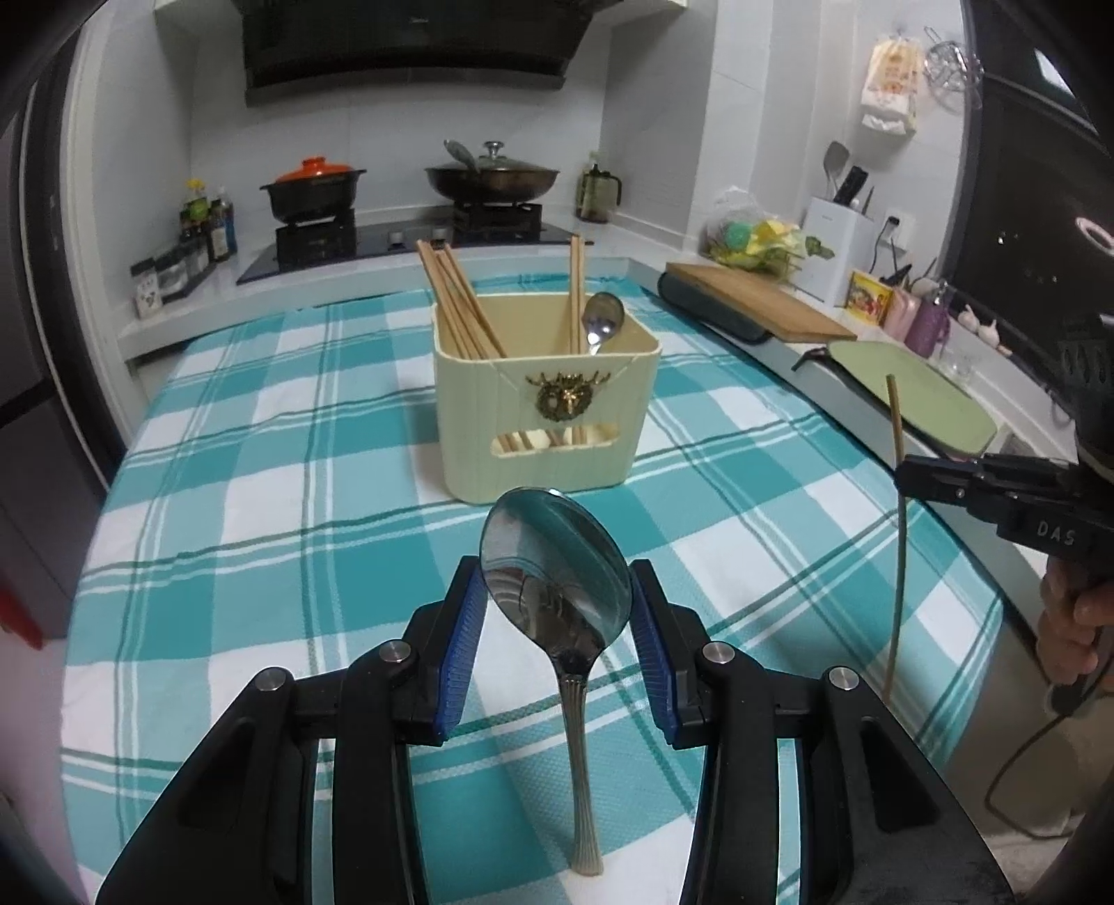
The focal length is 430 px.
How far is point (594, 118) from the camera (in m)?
1.034
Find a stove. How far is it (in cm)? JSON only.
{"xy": [303, 246], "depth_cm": 70.7}
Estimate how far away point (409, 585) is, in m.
0.262
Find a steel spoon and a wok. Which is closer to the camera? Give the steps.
Steel spoon: pixel (605, 312), depth ~ 34.5 cm
Wok: pixel (489, 180), depth ~ 75.3 cm
Depths: 34.5 < 75.3
Answer: steel spoon
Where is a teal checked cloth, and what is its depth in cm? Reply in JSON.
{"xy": [280, 520], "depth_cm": 28.6}
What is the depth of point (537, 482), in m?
0.325
